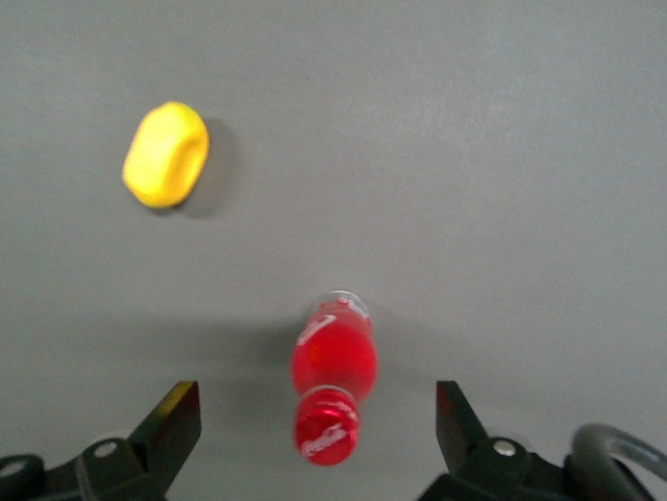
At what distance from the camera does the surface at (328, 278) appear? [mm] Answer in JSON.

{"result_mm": 337}

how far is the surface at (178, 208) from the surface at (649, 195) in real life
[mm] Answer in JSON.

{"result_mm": 393}

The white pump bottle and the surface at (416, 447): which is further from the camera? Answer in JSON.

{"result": null}

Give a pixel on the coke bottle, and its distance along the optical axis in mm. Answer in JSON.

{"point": [334, 376], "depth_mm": 196}

